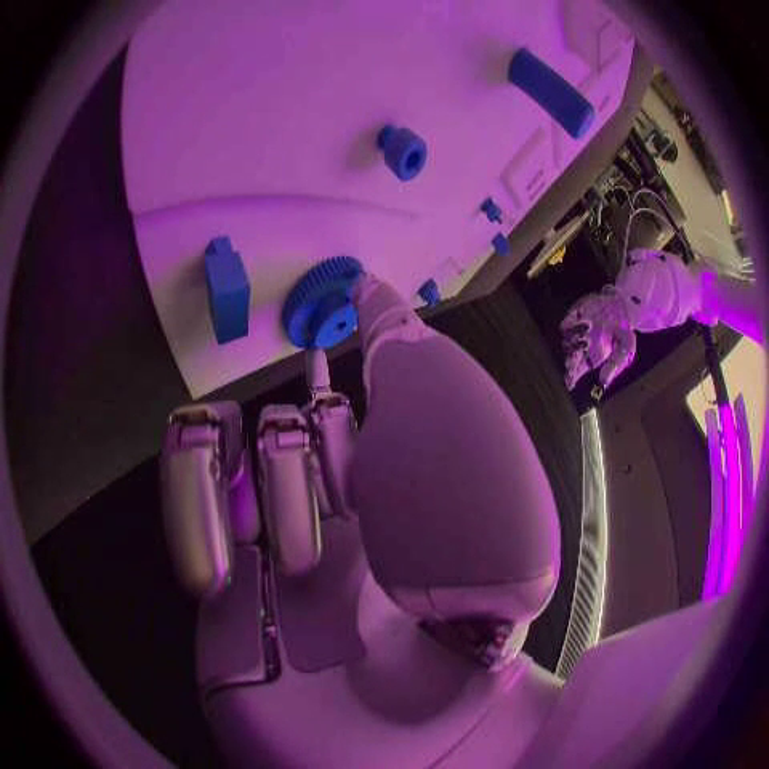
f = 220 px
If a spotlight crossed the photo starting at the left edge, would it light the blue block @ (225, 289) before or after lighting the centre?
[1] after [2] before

2

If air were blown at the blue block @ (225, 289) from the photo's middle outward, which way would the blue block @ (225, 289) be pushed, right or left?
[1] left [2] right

1

